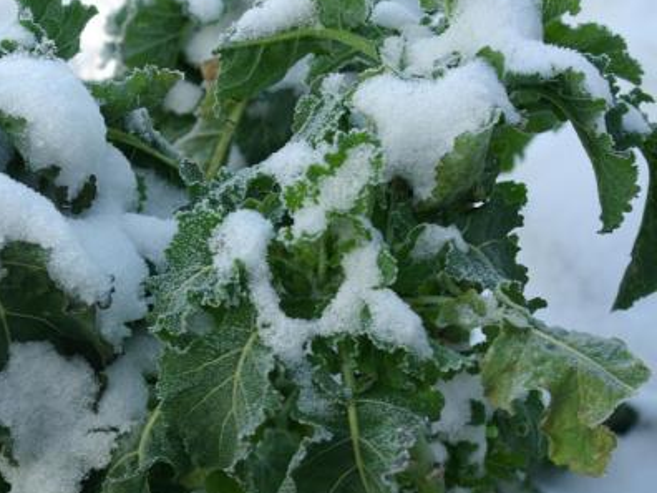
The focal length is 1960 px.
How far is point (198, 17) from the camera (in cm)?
146.4
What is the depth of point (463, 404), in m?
1.328
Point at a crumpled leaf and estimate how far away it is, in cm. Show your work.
Location: (566, 384)
Opposite edges: (498, 334), (614, 437)
Size in the image = sqrt((614 - 498)^2 + (437 - 334)^2) = 155 px
Physical size: about 7.8 cm
Distance from the camera = focal length * physical size / size in the image = 1960 * 7.8 / 155 = 98.6 cm
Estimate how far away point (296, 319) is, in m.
1.031
